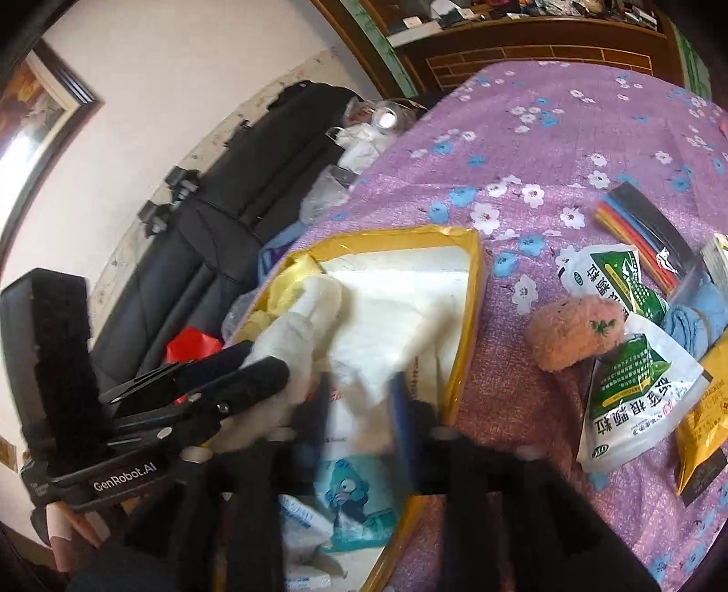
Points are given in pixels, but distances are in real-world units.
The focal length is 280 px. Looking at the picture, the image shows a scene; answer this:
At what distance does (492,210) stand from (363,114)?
1.009 meters

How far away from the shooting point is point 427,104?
3.084ft

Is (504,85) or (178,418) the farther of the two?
(504,85)

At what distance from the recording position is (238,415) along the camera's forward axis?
0.402 ft

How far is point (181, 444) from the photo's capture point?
7.9 centimetres

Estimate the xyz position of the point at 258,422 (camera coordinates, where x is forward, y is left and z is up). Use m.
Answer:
(0.127, 0.053, -0.059)

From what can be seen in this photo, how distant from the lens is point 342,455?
13.8cm

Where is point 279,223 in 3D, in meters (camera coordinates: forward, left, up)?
(1.003, 0.317, 0.316)

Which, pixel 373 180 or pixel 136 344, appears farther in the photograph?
pixel 136 344

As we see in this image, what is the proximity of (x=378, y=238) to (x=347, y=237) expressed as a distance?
0.028 m

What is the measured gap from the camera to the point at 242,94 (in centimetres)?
97.8

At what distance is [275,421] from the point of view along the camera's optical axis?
13.2 centimetres

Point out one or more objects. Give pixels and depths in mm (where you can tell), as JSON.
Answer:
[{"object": "pink plush", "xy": [576, 335], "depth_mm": 104}, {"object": "yellow-rimmed tray", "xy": [473, 292], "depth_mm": 140}, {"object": "white cloth", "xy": [310, 310]}, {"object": "yellow bag", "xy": [703, 433]}, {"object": "black sofa", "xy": [255, 182], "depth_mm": 977}, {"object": "blue cloth", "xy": [696, 324]}]

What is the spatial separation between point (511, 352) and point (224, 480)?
158mm

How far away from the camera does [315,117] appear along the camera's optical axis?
1.009 m

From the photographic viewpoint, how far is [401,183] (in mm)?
286

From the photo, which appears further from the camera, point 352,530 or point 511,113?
point 511,113

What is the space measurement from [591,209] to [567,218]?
24 millimetres
